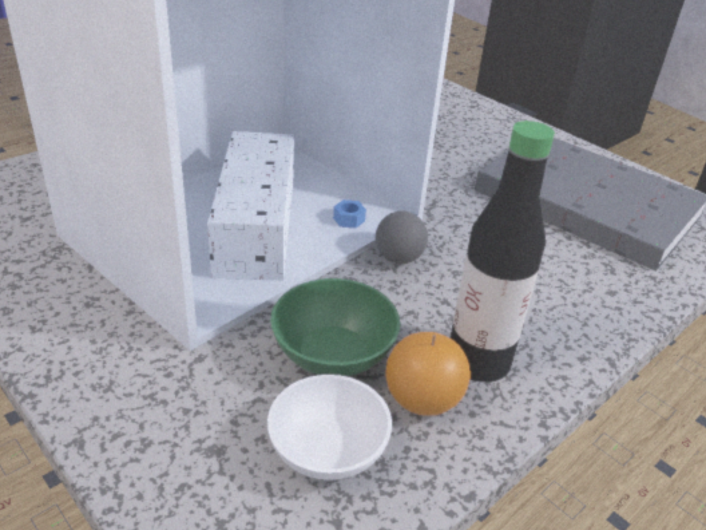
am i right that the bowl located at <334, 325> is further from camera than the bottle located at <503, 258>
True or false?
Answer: True
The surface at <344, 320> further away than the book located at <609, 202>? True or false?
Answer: False
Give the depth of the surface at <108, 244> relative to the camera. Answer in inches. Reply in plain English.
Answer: Seen from the camera, the surface at <108, 244> lies at a depth of 25.5 in.
